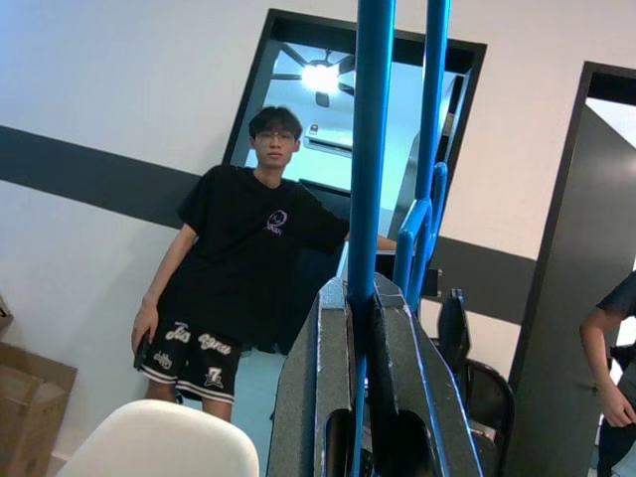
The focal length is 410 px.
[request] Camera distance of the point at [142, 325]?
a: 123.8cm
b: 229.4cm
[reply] a
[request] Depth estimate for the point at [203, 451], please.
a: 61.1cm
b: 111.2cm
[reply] a
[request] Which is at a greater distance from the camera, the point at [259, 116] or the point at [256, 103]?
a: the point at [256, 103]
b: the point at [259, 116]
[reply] a
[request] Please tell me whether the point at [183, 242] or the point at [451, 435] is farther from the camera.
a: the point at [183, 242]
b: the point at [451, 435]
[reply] a
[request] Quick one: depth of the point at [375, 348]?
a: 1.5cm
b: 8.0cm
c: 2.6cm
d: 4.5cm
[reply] b
